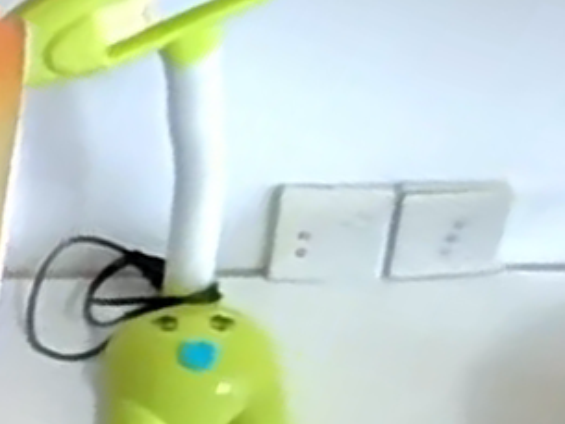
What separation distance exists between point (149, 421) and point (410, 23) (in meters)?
0.311

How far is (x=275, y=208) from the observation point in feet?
3.406

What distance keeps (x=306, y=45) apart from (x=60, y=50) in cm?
21.2

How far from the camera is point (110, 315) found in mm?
1010

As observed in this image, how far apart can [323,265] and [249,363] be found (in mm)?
145

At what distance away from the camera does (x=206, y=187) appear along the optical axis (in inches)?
40.11

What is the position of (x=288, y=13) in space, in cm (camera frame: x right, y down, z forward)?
(0.4, -12.7, 90.4)

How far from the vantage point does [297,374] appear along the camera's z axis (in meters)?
0.925

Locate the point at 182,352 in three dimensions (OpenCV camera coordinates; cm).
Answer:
(-6.7, 9.4, 94.3)

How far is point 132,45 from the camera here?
78.9 cm

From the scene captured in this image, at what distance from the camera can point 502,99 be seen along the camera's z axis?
982 millimetres

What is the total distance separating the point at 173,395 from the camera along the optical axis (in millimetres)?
938

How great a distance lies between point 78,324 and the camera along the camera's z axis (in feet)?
3.351

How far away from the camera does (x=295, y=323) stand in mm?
1096

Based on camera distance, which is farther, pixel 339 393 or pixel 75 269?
pixel 75 269

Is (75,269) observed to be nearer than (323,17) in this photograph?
No

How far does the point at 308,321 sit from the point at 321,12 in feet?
0.930

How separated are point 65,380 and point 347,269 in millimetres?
235

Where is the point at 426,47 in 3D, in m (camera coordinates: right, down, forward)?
(0.095, -0.109, 0.936)

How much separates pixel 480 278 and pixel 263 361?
219mm
